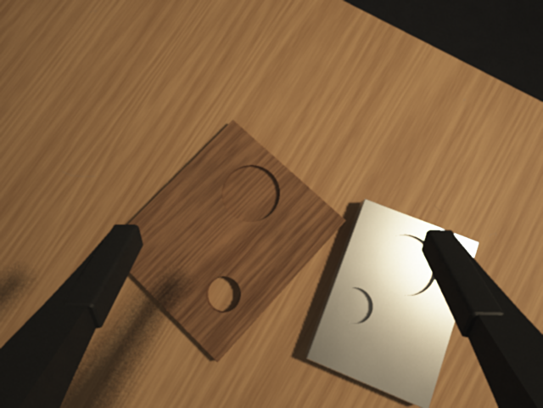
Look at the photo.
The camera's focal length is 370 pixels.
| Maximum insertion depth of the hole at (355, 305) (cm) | 0.3 centimeters |
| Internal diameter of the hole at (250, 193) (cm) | 4.0 centimeters |
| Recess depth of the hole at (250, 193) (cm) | 0.4 centimeters |
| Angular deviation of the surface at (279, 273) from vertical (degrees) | 90 degrees |
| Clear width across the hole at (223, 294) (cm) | 2.3 centimeters |
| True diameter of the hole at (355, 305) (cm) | 2.2 centimeters |
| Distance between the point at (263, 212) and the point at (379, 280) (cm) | 8.8 centimeters |
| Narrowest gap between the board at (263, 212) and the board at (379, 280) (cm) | 0.6 centimeters |
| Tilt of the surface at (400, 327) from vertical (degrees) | 90 degrees |
